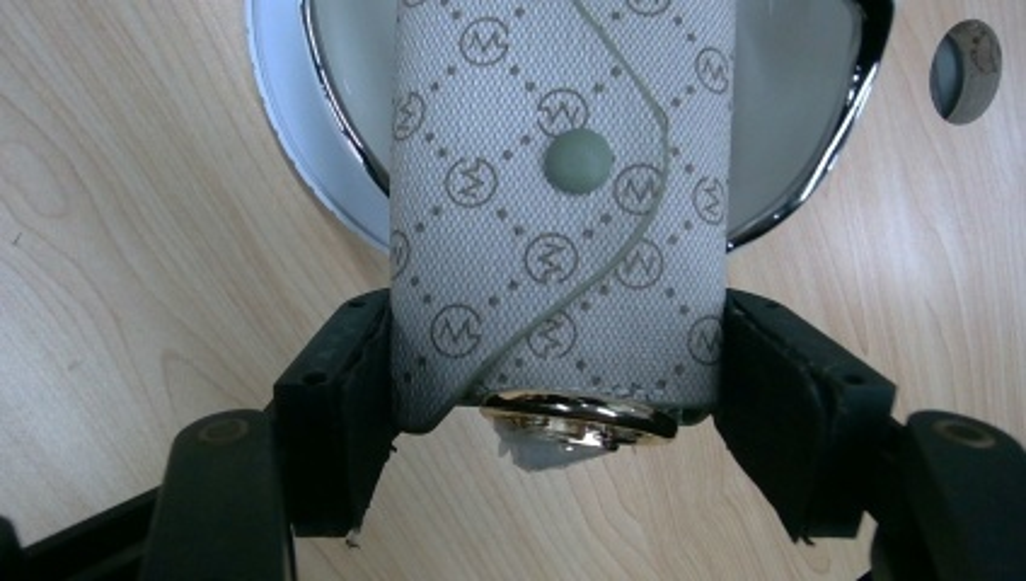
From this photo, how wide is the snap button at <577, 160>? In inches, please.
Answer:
My estimate is 0.4 in.
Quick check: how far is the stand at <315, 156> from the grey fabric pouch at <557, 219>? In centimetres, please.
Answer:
approx 11.6 cm
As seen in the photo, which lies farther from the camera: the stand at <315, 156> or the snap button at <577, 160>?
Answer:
The stand is farther.
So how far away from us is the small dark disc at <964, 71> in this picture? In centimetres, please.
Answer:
27.1 cm or so.
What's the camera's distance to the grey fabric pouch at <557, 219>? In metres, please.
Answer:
0.082 m from the camera.
